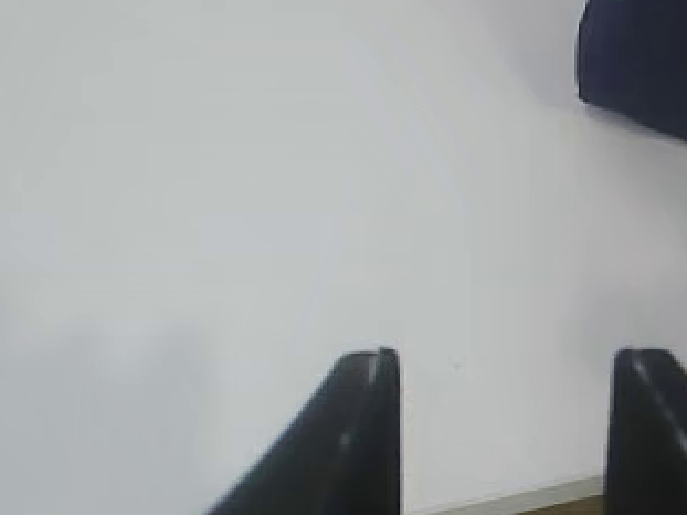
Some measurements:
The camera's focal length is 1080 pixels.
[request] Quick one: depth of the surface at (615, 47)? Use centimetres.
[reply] Approx. 36.0cm
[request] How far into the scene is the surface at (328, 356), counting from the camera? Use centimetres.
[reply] Approx. 35.7cm
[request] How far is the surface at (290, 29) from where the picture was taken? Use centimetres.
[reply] Approx. 43.6cm
